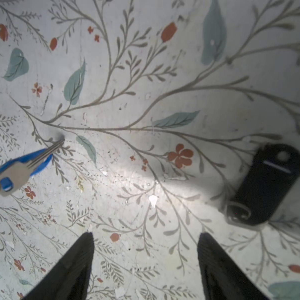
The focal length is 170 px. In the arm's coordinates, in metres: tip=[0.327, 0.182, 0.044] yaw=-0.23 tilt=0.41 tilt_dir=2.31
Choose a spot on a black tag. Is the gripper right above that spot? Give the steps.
Black tag: at (265, 184)
Going straight down, the gripper lands at: (159, 207)
Gap right in the picture ≈ 0.062 m
Gap up in the picture ≈ 0.030 m
Picture right, in the arm's axes = (cos(yaw), sin(yaw)) = (cos(-0.23), sin(-0.23)) = (0.974, -0.228)
Picture up, in the arm's axes = (-sin(yaw), cos(yaw)) = (0.228, 0.974)
Move = gap right · picture right + gap up · picture up = 0.062 · (0.974, -0.228) + 0.030 · (0.228, 0.974) = (0.067, 0.015) m
Goal = tip + move = (0.327, 0.182) + (0.067, 0.015) = (0.394, 0.197) m
Distance to move = √(0.067² + 0.015²) = 0.069 m
Lined up (within 0.02 m)? 0.069 ≥ 0.02, so no
